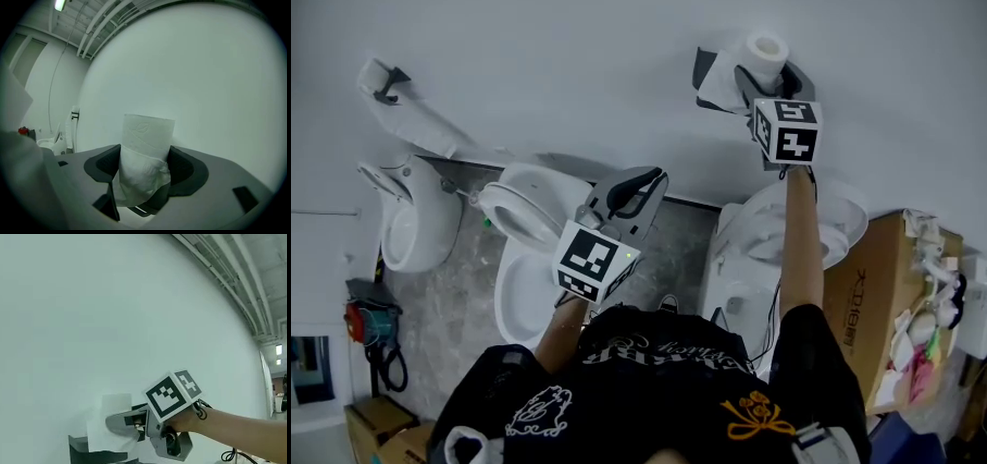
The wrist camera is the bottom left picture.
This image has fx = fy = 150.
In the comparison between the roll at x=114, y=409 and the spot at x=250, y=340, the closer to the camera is the roll at x=114, y=409.
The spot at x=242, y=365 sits 167 cm from the camera.
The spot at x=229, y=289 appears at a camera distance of 184 cm.
